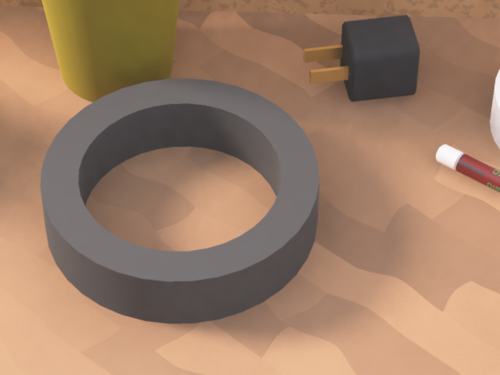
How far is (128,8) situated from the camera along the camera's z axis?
0.684 meters

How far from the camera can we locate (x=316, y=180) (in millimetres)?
667

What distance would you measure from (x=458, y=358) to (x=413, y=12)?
184mm

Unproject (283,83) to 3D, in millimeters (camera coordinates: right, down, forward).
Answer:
(14, -43, 737)

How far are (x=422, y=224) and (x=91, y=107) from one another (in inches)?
5.33

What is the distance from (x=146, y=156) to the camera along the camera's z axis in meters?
0.709

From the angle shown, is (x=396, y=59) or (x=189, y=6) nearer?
(x=396, y=59)

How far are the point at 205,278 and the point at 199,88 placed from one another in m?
0.097

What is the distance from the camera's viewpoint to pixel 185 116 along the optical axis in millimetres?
700

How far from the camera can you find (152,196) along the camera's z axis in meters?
0.694

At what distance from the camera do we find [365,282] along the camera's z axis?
0.664 meters

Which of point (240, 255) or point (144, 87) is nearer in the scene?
point (240, 255)

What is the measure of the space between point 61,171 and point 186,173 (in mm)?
56

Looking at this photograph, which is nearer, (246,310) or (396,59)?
(246,310)

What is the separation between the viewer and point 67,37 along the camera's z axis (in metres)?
0.703

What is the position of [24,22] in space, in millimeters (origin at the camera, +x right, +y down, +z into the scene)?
(-96, -70, 763)

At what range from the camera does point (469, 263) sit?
67.1 centimetres
